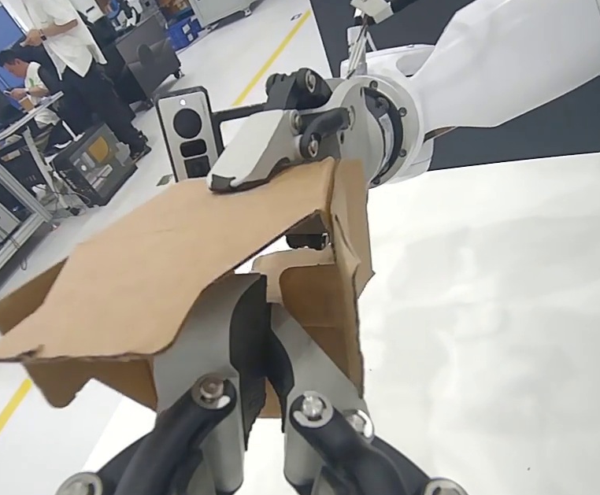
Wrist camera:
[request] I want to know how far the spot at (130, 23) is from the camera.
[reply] 447 centimetres
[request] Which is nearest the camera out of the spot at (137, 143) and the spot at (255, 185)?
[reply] the spot at (255, 185)
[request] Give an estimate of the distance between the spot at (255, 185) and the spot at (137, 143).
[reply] 344 centimetres
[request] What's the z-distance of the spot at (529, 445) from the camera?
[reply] 30 centimetres
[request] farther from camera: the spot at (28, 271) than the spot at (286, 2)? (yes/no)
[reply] no
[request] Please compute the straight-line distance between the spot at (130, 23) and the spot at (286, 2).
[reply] 194 centimetres
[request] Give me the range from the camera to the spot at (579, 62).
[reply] 26 centimetres
